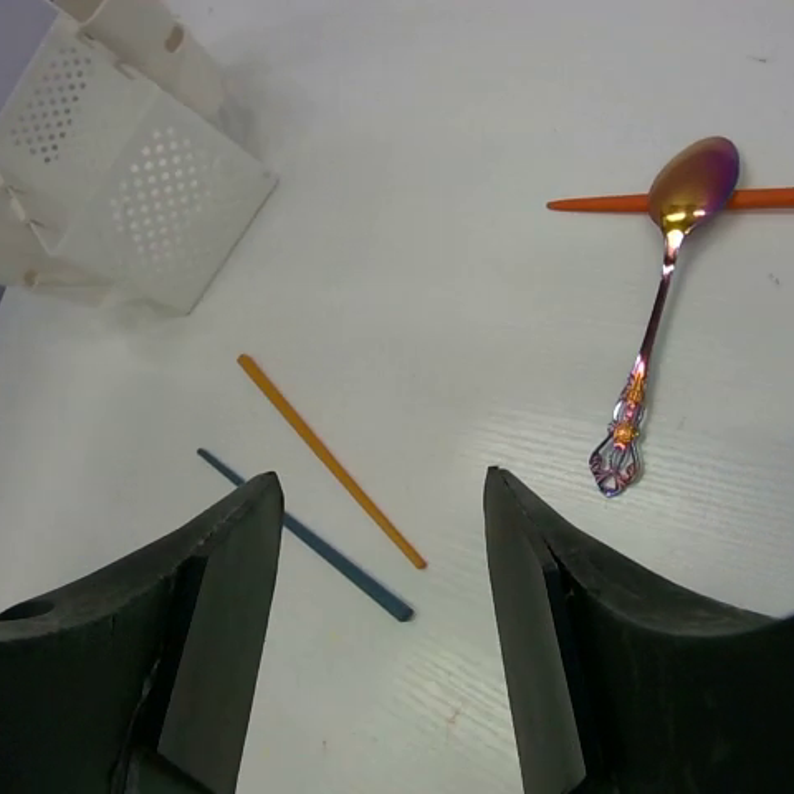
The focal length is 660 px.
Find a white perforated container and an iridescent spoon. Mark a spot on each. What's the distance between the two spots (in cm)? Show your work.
White perforated container: pixel (131, 191), depth ≈ 38.1 cm
Iridescent spoon: pixel (693, 186), depth ≈ 26.9 cm
Gap in the image plane ≈ 28.2 cm
Depth gap = 38.1 − 26.9 = 11.2 cm
Total distance = √(gap in the image plane² + depth gap²) = √(28.2² + 11.2²) = 30.3 cm
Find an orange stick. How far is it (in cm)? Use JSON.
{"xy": [260, 379], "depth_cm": 39.6}
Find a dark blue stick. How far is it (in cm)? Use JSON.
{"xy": [399, 611], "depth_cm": 30.5}
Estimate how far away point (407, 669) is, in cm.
29.8
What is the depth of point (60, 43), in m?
0.482
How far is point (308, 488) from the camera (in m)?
0.358
